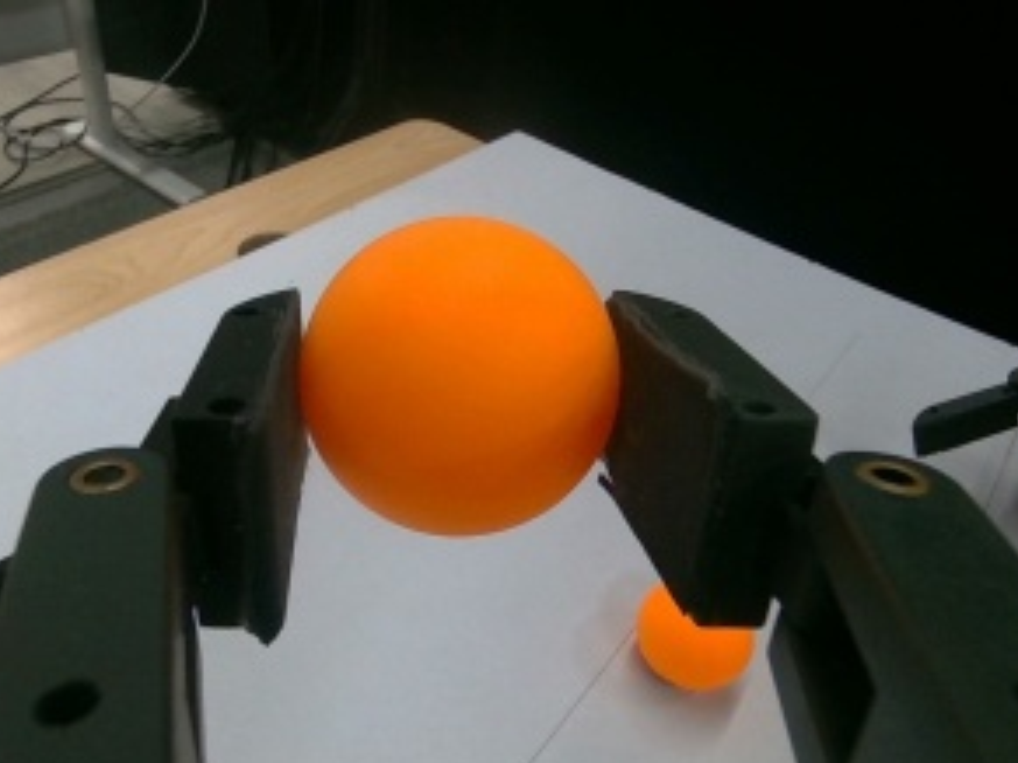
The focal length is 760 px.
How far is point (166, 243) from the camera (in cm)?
50.3
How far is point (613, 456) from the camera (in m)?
0.108
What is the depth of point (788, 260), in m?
0.522
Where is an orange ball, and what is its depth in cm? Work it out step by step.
Pixel: (460, 341)
Opposite edges: (302, 376), (617, 376)
Apparent span = 617 - 302 = 315 px
Physical span: about 4.3 cm
Depth = focal length * physical span / apparent span = 760 * 4.3 / 315 = 10.4 cm
